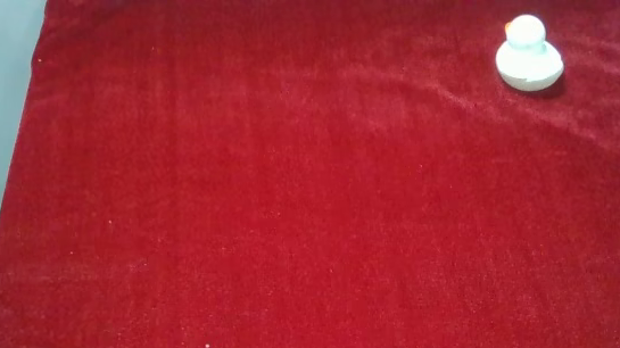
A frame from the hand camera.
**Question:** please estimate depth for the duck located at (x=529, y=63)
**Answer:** About 20.5 inches

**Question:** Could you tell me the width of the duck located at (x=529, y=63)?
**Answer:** About 1.7 inches

